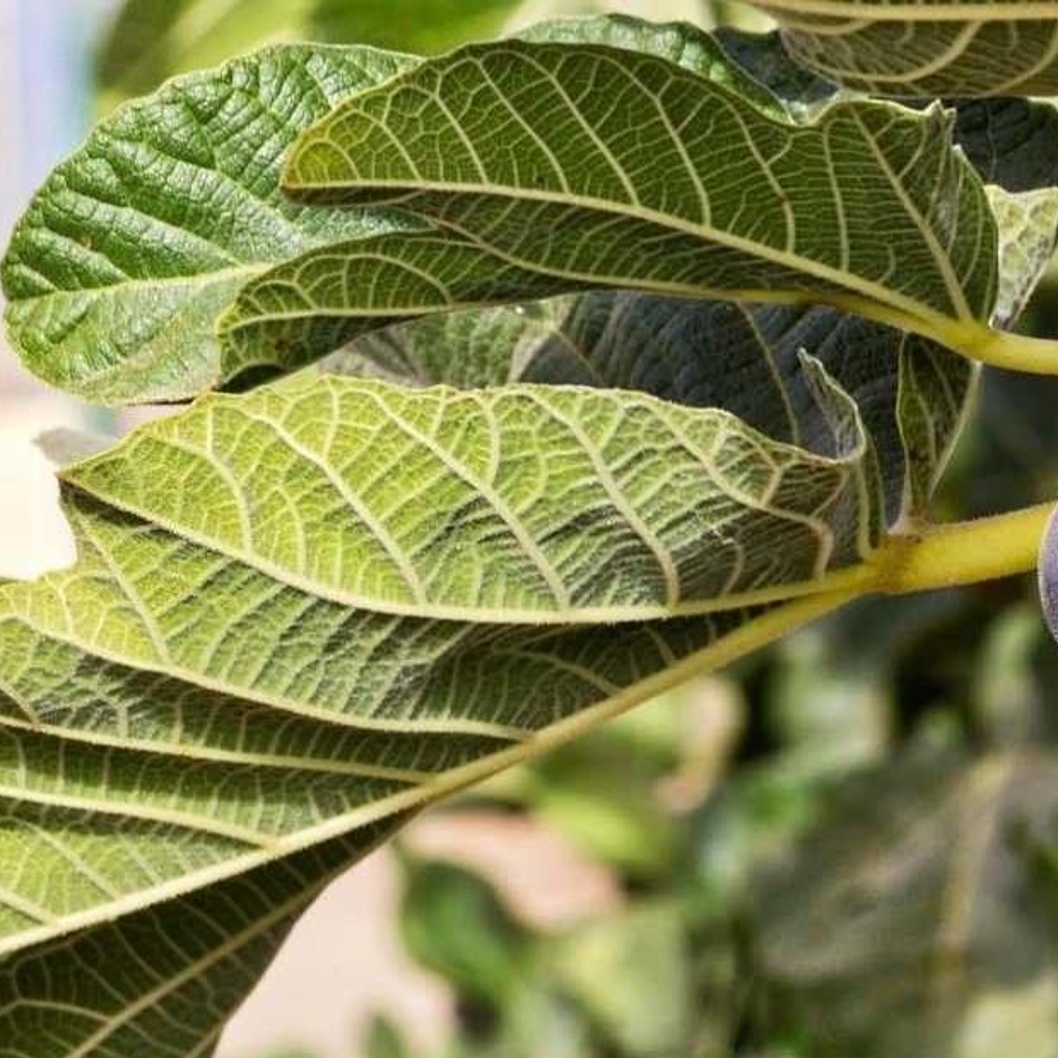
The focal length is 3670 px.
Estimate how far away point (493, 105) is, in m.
0.459
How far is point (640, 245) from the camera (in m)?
0.485
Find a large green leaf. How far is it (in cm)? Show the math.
Pixel: (621, 197)
Endpoints: (294, 197), (981, 190)
Size in the image = √((981 − 294)² + (197 − 190)²) = 687 px
True size ≈ 8.9 cm
Depth = focal length × true size / size in the image = 3670 × 8.9 / 687 = 47.5 cm
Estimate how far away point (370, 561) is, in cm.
49.8
